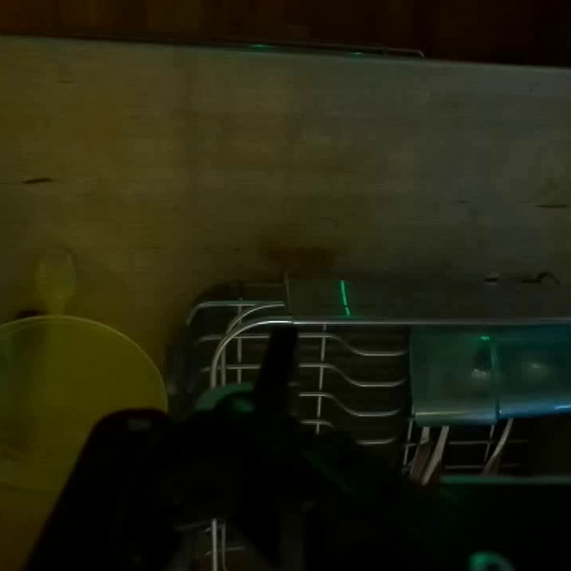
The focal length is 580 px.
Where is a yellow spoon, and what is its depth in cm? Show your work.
Pixel: (55, 277)
Edges: (55, 248), (55, 314)
Size in the image = 314 − 248 = 66 px
Real size ≈ 5.8 cm
Distance = focal length × real size / size in the image = 580 × 5.8 / 66 = 51.0 cm
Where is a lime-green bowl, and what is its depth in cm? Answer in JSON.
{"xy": [49, 400], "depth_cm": 54.0}
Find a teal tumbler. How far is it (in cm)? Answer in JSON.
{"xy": [540, 368], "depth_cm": 47.0}
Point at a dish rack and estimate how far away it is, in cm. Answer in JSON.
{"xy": [450, 303], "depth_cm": 48.1}
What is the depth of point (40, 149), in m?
0.46
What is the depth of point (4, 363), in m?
0.52
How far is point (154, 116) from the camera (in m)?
0.45
